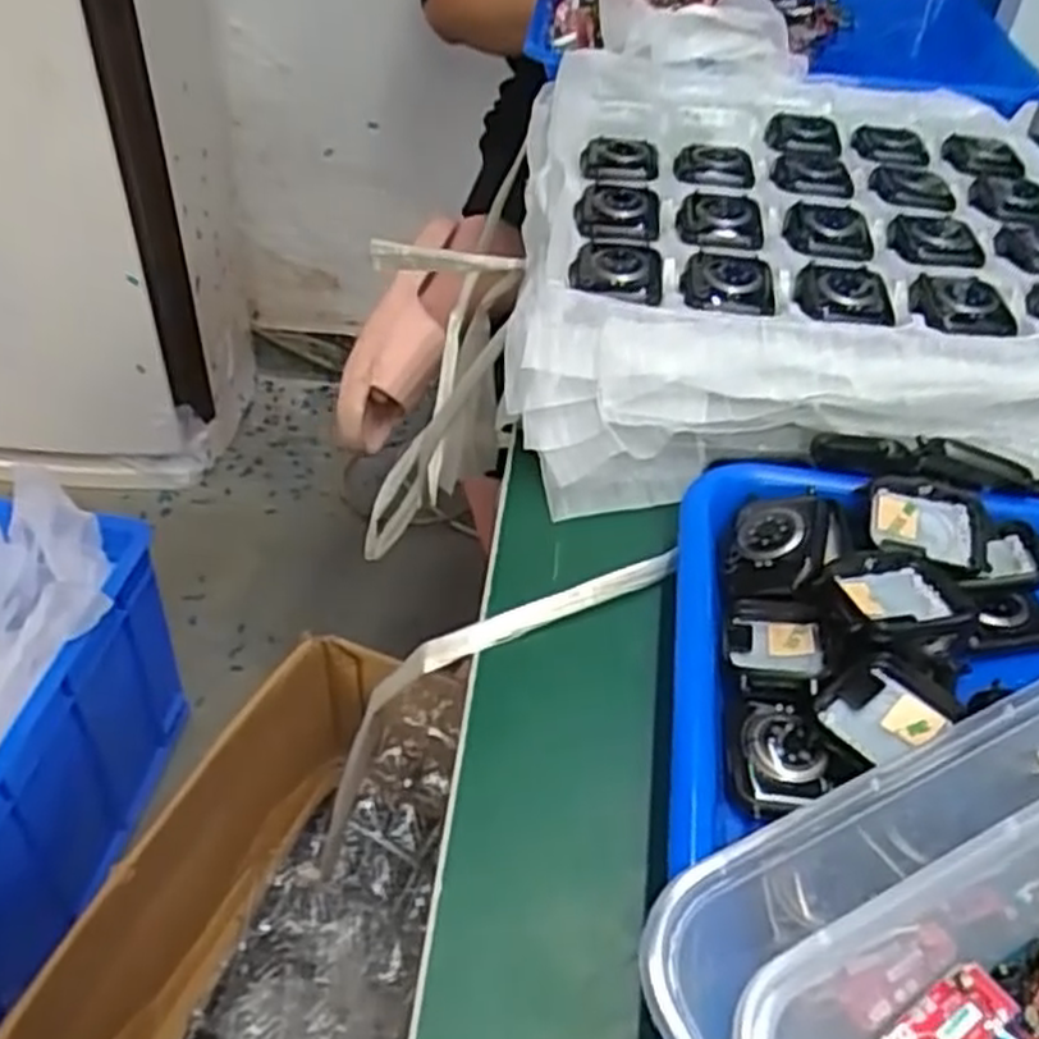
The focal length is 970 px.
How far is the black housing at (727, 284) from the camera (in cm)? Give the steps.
Edges: (680, 278), (773, 288)
Real size ~ 3.9 cm
Apparent size = sqrt((773 - 680)**2 + (288 - 278)**2) = 94 px
Depth = focal length * real size / apparent size = 970 * 3.9 / 94 = 40.2 cm
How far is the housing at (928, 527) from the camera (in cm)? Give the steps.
Edges: (870, 503), (987, 541)
Real size ~ 4.6 cm
Apparent size = sqrt((987 - 870)**2 + (541 - 503)**2) = 123 px
Depth = focal length * real size / apparent size = 970 * 4.6 / 123 = 36.3 cm
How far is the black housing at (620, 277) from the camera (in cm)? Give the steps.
Edges: (569, 266), (662, 282)
Real size ~ 3.9 cm
Apparent size = sqrt((662 - 569)**2 + (282 - 266)**2) = 94 px
Depth = focal length * real size / apparent size = 970 * 3.9 / 94 = 40.2 cm
